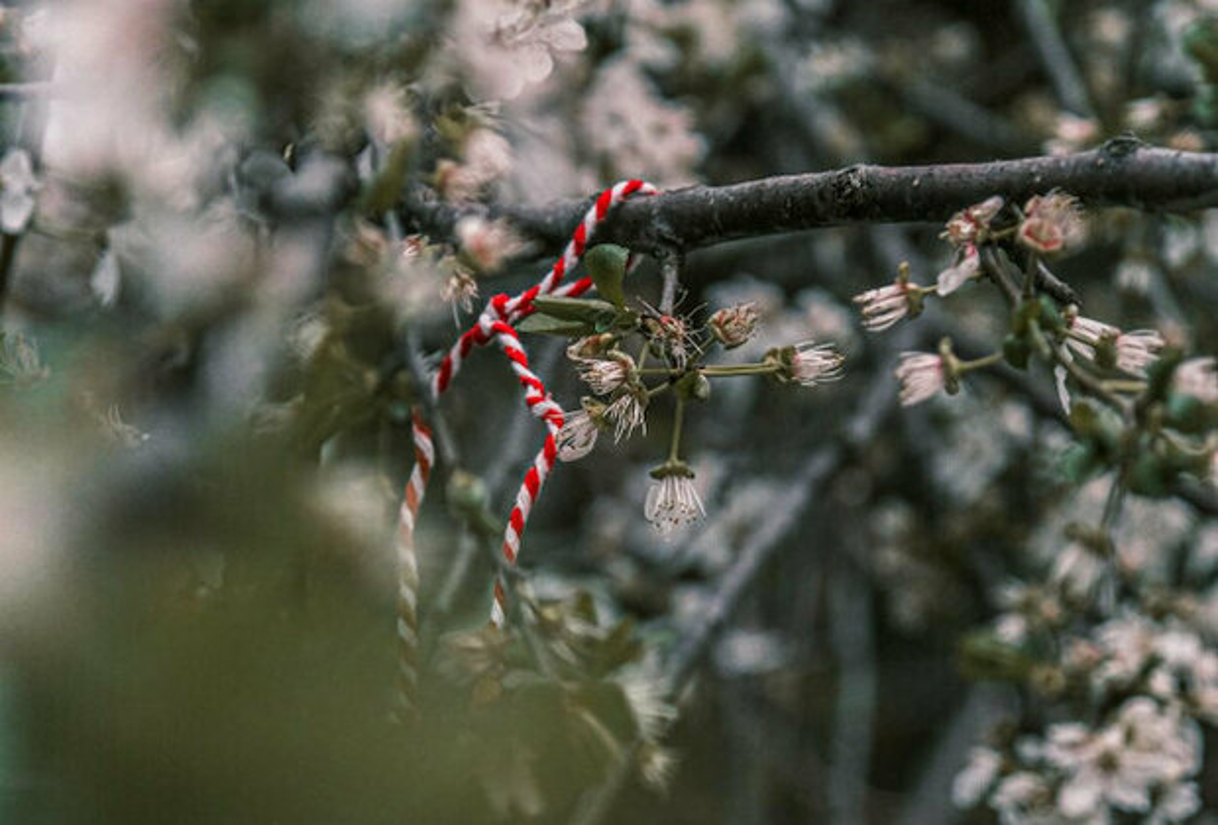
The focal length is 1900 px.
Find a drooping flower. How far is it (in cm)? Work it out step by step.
Pixel: (1112, 344)
Edge pixels: (1067, 330), (1158, 356)
Size in the image = √((1158 - 1067)² + (356 - 330)²) = 95 px
Real size ≈ 1.5 cm
Depth = focal length × real size / size in the image = 1900 × 1.5 / 95 = 30.0 cm
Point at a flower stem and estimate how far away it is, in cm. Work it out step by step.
Pixel: (741, 370)
Edge pixels: (700, 370), (780, 368)
Size in the image = √((780 - 700)² + (370 - 368)²) = 80 px
Real size ≈ 1.3 cm
Depth = focal length × real size / size in the image = 1900 × 1.3 / 80 = 30.9 cm
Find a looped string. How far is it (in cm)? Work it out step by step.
Pixel: (539, 405)
Edge pixels: (401, 704), (621, 181)
Size in the image = √((621 - 401)² + (704 - 181)²) = 567 px
Real size ≈ 9.5 cm
Depth = focal length × real size / size in the image = 1900 × 9.5 / 567 = 31.8 cm
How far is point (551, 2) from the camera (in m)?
0.352
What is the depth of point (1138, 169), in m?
0.294
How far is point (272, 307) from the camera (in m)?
0.301
